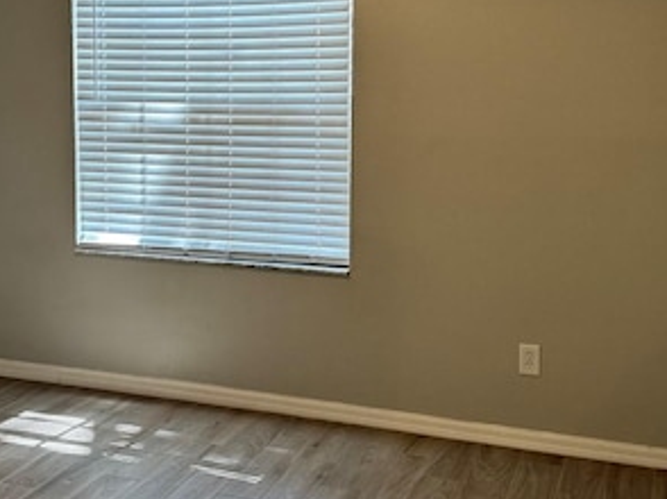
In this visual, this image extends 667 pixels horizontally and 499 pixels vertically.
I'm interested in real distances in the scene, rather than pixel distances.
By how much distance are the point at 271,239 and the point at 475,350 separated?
3.21ft

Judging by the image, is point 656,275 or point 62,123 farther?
point 62,123

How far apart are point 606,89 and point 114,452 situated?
2350 mm

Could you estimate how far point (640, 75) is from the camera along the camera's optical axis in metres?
3.76

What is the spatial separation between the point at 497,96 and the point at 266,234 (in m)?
1.17

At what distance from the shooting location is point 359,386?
14.2ft

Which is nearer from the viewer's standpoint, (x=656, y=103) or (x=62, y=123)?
(x=656, y=103)

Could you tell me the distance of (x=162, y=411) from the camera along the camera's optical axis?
14.5 ft

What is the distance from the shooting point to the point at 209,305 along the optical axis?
4484 millimetres

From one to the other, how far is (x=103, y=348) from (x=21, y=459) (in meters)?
0.90

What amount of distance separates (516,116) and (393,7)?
0.65 meters

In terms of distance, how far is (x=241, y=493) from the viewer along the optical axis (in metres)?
3.64

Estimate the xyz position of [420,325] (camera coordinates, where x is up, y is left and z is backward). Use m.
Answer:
(-0.30, -0.35, -4.18)

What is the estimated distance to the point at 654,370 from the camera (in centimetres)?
394

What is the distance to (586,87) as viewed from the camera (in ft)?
12.5

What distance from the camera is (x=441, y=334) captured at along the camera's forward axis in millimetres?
4166

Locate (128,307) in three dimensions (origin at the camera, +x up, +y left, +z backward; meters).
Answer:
(-0.27, 0.96, -4.62)

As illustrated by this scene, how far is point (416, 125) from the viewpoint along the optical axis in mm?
4044

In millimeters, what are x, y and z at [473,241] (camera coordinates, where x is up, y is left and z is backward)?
(38, -548, -4055)

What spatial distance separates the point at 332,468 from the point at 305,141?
4.39 feet
